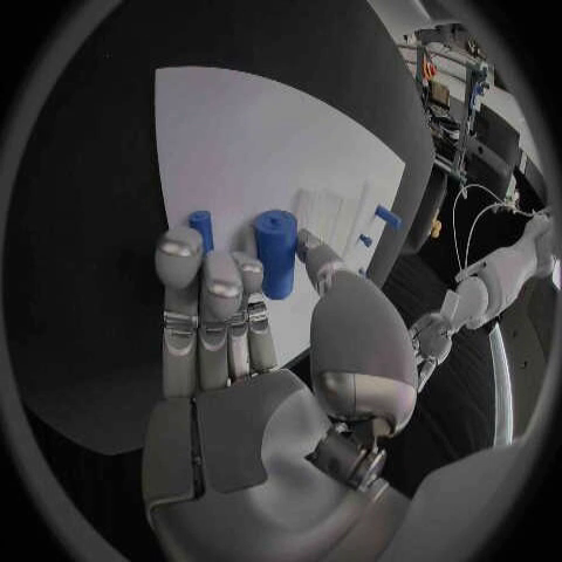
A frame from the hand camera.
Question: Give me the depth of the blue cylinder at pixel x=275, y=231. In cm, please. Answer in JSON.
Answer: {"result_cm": 11.2}

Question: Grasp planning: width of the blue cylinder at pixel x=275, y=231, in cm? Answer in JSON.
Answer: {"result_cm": 2.9}

